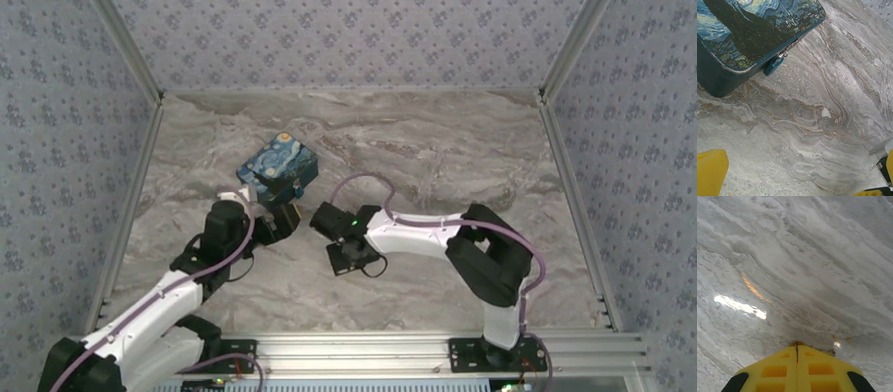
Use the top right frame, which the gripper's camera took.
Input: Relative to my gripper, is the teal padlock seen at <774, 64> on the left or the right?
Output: left
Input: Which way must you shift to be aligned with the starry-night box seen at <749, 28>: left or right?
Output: left
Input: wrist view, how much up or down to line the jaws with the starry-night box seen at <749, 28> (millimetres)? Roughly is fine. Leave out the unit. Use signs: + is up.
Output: +66
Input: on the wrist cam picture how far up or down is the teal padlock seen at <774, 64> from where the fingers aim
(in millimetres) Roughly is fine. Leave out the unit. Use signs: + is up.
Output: +22
